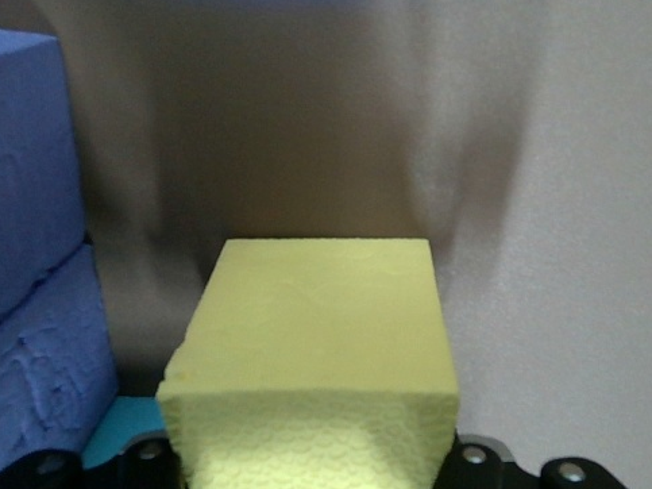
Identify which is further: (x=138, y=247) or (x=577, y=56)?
(x=138, y=247)

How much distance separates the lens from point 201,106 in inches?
5.54

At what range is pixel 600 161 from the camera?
0.137 m

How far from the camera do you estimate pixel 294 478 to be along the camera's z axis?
0.369 ft

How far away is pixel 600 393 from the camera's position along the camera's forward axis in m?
0.178

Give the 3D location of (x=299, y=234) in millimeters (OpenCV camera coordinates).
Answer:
(-8, -3, 157)

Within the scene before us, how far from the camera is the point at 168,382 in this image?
4.19 inches

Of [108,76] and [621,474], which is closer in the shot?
[108,76]

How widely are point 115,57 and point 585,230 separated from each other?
5.43 inches

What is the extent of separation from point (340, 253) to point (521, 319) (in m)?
0.065

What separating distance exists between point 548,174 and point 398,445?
83 mm

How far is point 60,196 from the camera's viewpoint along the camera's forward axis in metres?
0.144

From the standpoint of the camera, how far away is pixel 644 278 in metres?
0.154

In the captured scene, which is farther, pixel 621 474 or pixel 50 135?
pixel 621 474

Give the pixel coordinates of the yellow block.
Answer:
(317, 361)

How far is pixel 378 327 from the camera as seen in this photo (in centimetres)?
11.7

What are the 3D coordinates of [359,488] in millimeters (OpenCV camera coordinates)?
(7, 52, 113)

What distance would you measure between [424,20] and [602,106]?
5.2 cm
